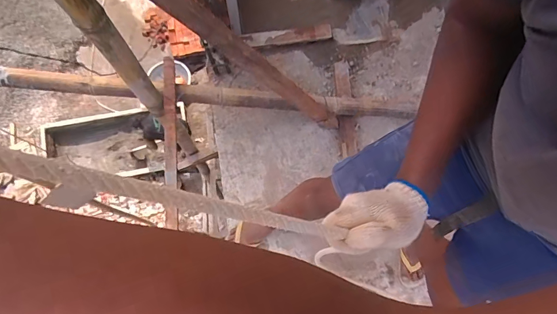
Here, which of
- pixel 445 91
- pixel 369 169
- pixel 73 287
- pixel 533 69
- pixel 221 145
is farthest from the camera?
pixel 221 145

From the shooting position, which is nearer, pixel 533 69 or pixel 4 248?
pixel 4 248

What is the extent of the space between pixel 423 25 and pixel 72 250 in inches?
63.96

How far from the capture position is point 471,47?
0.408 meters

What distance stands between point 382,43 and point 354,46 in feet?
0.393

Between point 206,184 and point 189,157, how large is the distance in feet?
2.886

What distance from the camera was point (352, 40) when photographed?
150.6 centimetres

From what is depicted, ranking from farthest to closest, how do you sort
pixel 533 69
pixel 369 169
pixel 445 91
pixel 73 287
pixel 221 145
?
1. pixel 221 145
2. pixel 369 169
3. pixel 445 91
4. pixel 533 69
5. pixel 73 287

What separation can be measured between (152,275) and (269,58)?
4.789 feet

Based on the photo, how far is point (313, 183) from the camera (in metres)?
0.952

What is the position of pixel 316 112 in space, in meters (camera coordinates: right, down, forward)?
(0.132, -0.156, 1.272)

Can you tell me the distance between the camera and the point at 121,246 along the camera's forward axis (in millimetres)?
100

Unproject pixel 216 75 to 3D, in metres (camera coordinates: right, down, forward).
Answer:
(-0.254, -0.331, 1.498)

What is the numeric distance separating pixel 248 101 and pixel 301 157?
0.980 ft

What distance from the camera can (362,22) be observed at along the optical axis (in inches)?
60.17

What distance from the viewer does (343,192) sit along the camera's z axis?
0.736 m

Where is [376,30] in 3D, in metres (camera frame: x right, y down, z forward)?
(0.404, -0.521, 1.518)

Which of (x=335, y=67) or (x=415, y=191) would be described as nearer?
(x=415, y=191)

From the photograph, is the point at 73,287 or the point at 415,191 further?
the point at 415,191

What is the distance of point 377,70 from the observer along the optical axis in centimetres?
149.9

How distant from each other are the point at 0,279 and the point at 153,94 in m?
1.082

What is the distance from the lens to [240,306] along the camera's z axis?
0.312 ft

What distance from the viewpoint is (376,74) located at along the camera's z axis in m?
1.496
